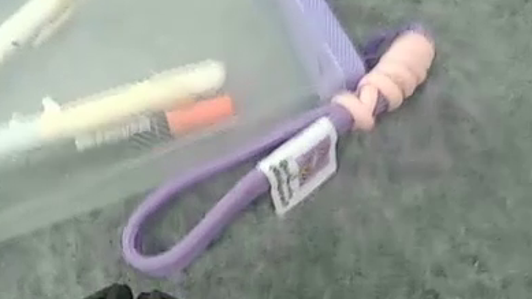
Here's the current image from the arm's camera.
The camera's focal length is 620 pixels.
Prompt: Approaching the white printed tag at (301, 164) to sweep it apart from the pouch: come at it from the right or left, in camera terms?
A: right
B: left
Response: B

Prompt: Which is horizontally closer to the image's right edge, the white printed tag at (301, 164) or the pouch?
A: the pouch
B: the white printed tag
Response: B

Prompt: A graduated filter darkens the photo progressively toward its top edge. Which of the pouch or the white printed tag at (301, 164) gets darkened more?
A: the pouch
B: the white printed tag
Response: A

